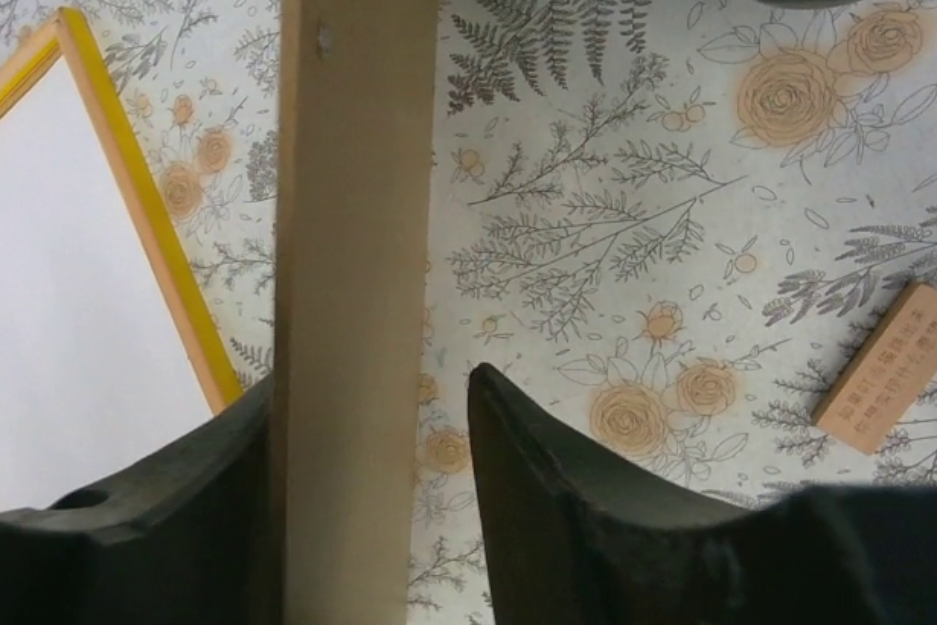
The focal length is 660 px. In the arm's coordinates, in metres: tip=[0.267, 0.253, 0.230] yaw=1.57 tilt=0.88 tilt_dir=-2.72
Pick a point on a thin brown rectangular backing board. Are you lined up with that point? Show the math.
Thin brown rectangular backing board: at (927, 322)
Going straight down, the gripper lands at: (580, 296)
Gap right in the picture ≈ 0.145 m
Gap up in the picture ≈ -0.006 m
Picture right, in the arm's axes = (cos(yaw), sin(yaw)) = (cos(1.57), sin(1.57)) = (0.001, 1.000)
Picture up, in the arm's axes = (-sin(yaw), cos(yaw)) = (-1.000, 0.001)
Move = gap right × picture right + gap up × picture up = 0.145 × (0.001, 1.000) + (-0.006) × (-1.000, 0.001) = (0.006, 0.145) m
Goal = tip + move = (0.267, 0.253) + (0.006, 0.145) = (0.273, 0.398) m
Distance to move = √(0.006² + 0.145²) = 0.145 m
Lined up (within 0.02 m)? 0.145 ≥ 0.02, so no
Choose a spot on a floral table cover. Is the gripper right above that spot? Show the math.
Floral table cover: at (716, 157)
Going straight down, the gripper lands at: (580, 296)
Gap right in the picture ≈ 0.063 m
Gap up in the picture ≈ 0.068 m
Picture right, in the arm's axes = (cos(yaw), sin(yaw)) = (cos(1.57), sin(1.57)) = (0.001, 1.000)
Picture up, in the arm's axes = (-sin(yaw), cos(yaw)) = (-1.000, 0.001)
Move = gap right × picture right + gap up × picture up = 0.063 × (0.001, 1.000) + 0.068 × (-1.000, 0.001) = (-0.068, 0.063) m
Goal = tip + move = (0.267, 0.253) + (-0.068, 0.063) = (0.199, 0.316) m
Distance to move = √((-0.068)² + 0.063²) = 0.093 m
Lined up (within 0.02 m)? 0.093 ≥ 0.02, so no
